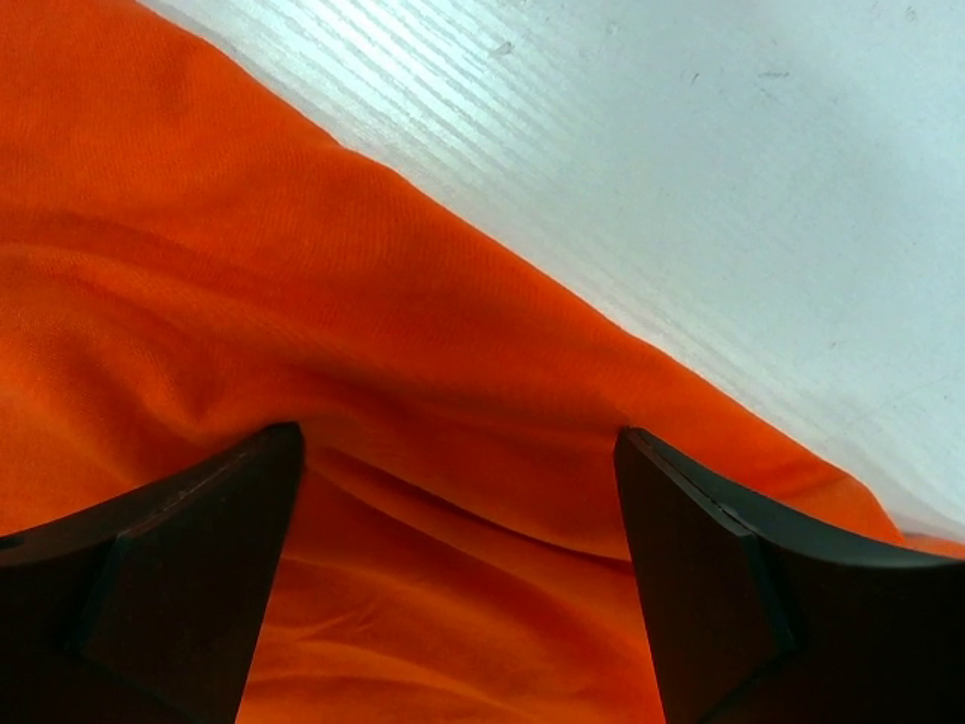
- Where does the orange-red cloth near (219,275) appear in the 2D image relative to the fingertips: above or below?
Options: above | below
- above
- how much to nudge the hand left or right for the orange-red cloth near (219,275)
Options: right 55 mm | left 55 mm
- left 55 mm
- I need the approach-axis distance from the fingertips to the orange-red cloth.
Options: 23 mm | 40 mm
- 23 mm
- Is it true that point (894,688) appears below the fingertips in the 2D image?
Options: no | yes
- yes
